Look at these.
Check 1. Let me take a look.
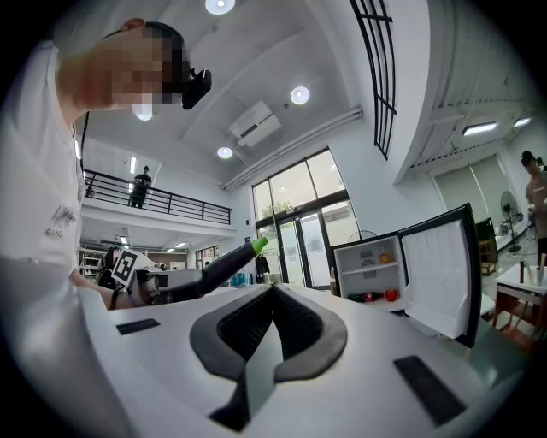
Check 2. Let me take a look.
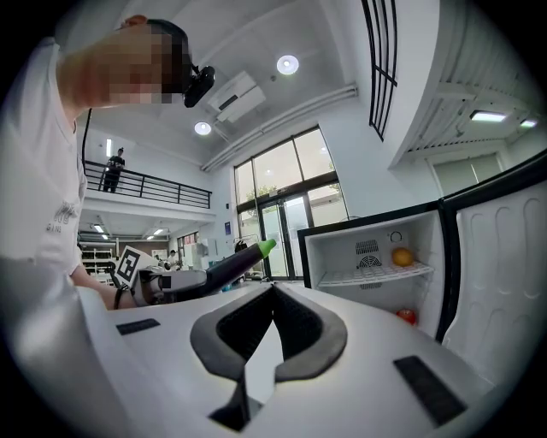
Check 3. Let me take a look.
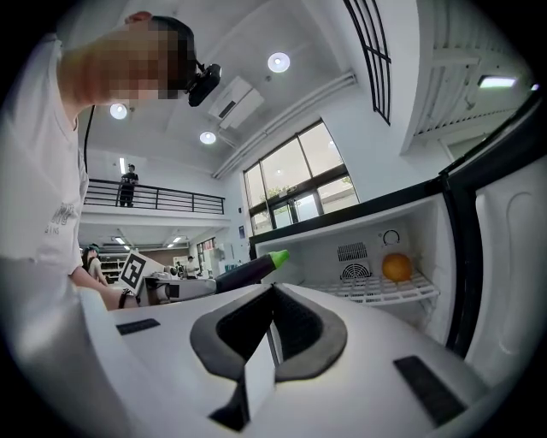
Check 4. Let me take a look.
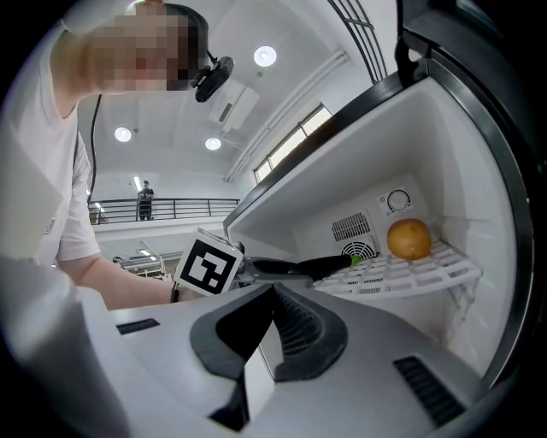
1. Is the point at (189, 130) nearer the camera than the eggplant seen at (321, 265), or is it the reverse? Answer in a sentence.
That's the eggplant seen at (321, 265).
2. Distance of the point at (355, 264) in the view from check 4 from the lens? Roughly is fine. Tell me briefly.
Looks like 24 centimetres.
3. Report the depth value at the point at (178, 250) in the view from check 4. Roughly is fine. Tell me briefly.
Around 417 centimetres.
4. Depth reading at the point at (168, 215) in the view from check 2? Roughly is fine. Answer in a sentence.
That's 339 centimetres.
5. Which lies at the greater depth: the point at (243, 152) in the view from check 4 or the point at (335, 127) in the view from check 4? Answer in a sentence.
That's the point at (243, 152) in the view from check 4.
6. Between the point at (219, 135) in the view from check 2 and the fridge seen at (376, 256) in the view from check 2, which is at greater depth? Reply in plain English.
The point at (219, 135) in the view from check 2, I'd say.
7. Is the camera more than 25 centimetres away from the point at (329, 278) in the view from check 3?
Yes.
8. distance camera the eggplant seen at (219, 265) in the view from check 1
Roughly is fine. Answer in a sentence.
The camera is 19 centimetres from the eggplant seen at (219, 265) in the view from check 1.
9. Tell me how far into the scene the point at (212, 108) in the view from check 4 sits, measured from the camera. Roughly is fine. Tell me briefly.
273 centimetres.
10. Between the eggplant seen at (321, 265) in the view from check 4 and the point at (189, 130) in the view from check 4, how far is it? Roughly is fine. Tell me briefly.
506 centimetres
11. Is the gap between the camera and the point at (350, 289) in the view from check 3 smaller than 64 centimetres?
Yes.
